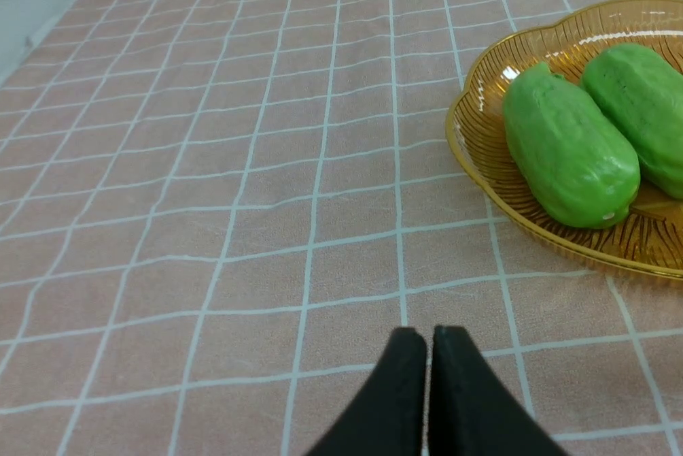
Query: For my lab report, what is the width of the cucumber located at column 572, row 154? Measure in inches. Number only.
Result: 2.0
Query: Could you estimate how far the cucumber located at column 572, row 154 is from the camera? Measure in inches. Number only.
Result: 11.4
